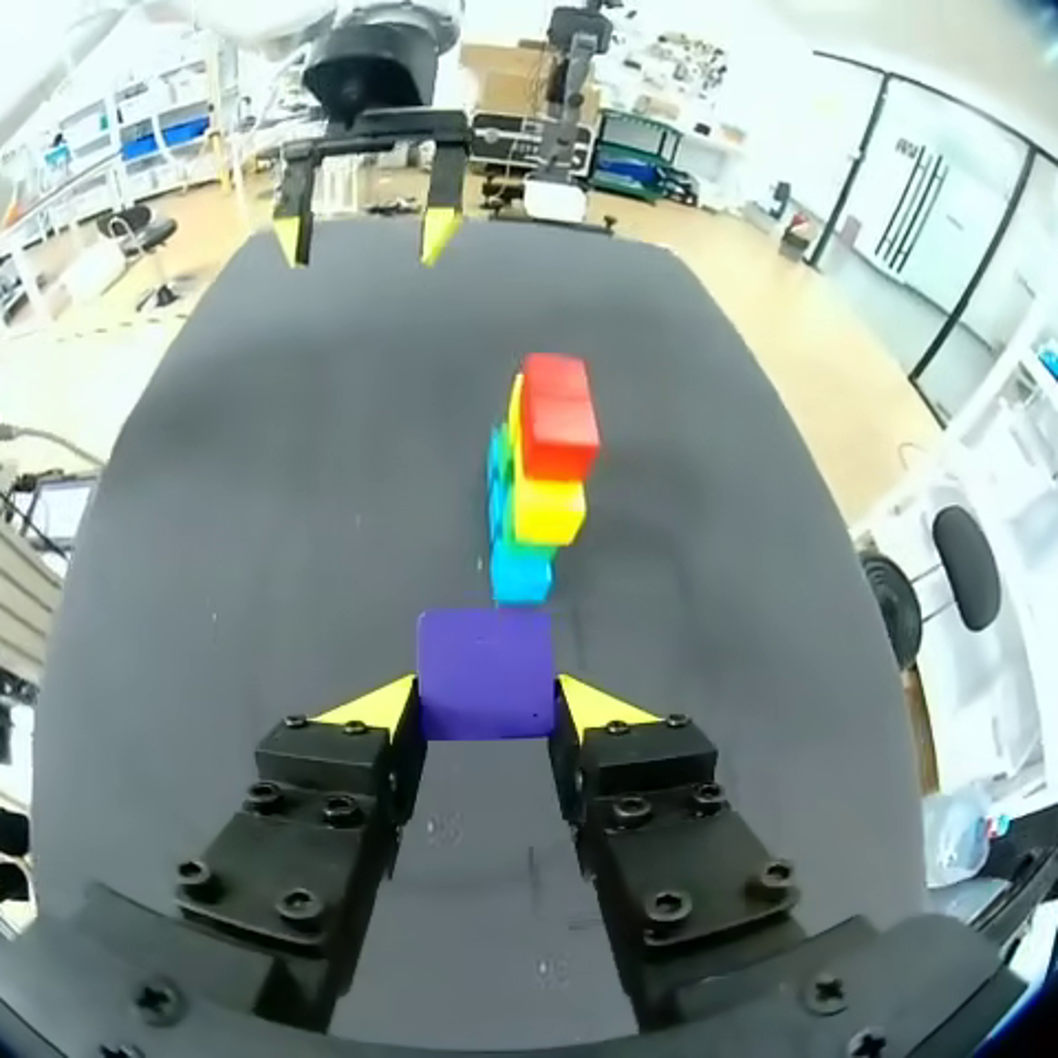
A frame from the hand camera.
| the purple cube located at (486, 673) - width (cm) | 2.9 |
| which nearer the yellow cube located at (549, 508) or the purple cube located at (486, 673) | purple cube |
